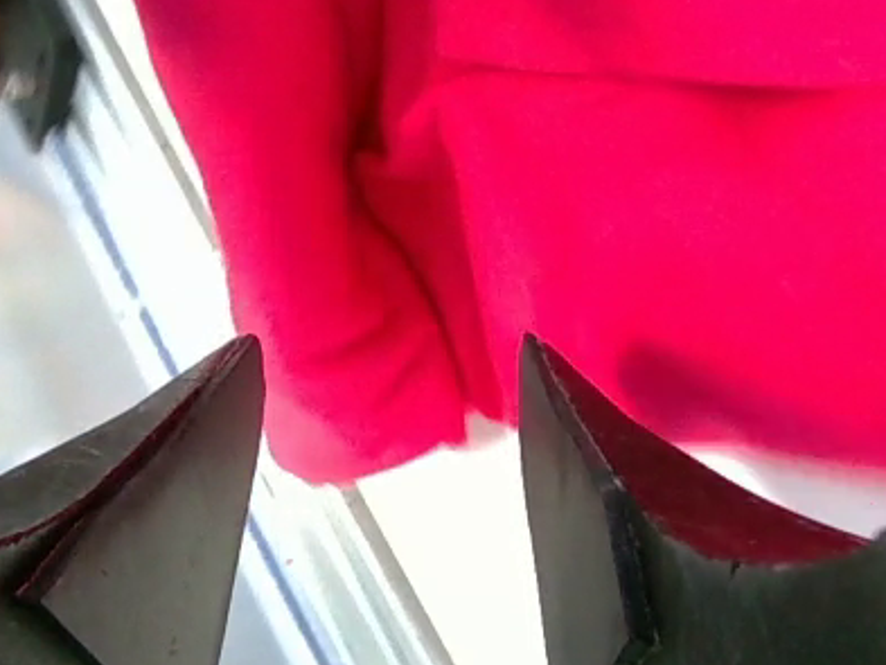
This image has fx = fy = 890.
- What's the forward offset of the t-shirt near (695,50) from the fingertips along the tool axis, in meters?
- About 0.027m.
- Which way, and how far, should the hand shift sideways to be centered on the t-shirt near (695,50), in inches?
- Right by 1.8in.
